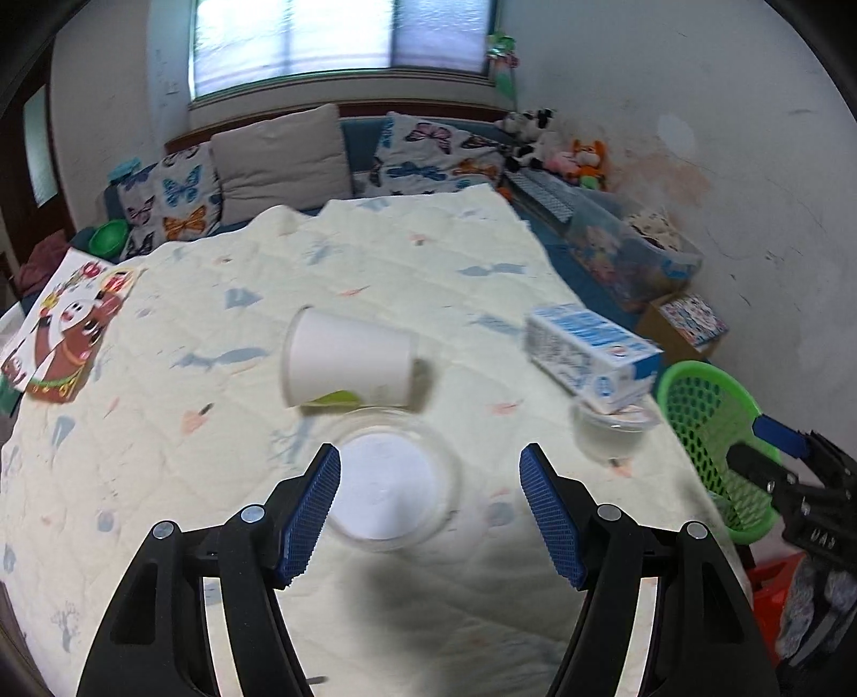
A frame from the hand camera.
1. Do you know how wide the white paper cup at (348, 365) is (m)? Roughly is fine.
0.06 metres.
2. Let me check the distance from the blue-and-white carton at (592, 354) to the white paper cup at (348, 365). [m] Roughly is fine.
0.16 metres.
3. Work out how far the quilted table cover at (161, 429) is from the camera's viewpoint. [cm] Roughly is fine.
20 centimetres.
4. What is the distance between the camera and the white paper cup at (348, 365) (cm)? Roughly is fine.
20 centimetres.
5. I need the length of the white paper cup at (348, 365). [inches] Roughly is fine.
3 inches.
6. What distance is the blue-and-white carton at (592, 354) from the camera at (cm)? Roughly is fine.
21 centimetres.
